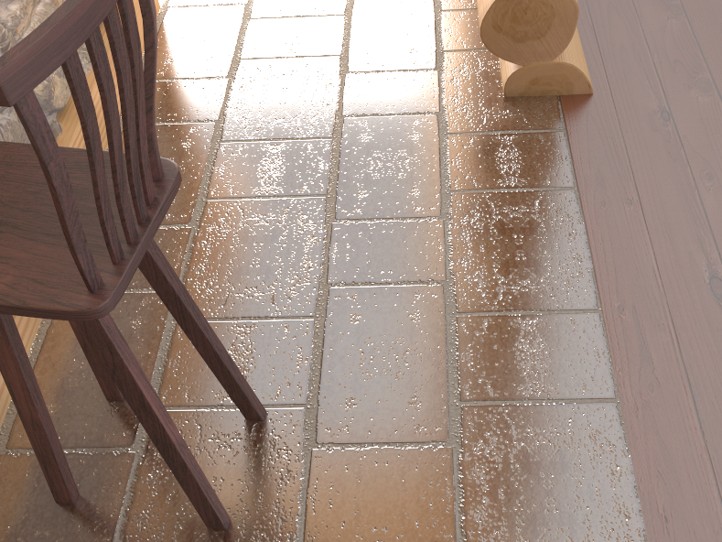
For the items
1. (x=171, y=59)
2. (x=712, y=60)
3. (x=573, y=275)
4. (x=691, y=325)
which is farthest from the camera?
(x=171, y=59)

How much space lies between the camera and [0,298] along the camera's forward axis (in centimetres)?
135

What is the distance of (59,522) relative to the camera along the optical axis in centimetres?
201

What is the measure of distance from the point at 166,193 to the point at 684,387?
143 centimetres

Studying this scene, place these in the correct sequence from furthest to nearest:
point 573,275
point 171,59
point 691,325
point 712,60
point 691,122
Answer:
1. point 171,59
2. point 712,60
3. point 691,122
4. point 573,275
5. point 691,325

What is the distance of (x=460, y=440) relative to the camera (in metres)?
2.06

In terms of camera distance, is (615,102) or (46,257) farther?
(615,102)

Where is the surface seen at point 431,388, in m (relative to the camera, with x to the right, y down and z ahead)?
(0.19, 0.32, 2.17)

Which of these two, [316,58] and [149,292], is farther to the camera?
[316,58]

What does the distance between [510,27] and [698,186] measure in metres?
0.83

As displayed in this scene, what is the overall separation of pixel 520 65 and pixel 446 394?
1356 millimetres

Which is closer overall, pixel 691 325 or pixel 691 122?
pixel 691 325

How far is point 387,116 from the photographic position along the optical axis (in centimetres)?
297

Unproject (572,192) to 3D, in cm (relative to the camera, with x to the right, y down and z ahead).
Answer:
(69, -26, 263)

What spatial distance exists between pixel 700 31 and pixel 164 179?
2509mm

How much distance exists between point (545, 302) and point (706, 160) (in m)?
0.85

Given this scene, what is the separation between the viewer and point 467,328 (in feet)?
7.54

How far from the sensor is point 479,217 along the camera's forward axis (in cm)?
259

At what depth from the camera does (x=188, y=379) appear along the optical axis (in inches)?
89.2

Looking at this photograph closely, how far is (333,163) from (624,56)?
1237 millimetres

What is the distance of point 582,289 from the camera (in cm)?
235

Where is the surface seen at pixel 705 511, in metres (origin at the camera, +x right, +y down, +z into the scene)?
(0.81, 0.57, 1.88)

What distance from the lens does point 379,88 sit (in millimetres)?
3092
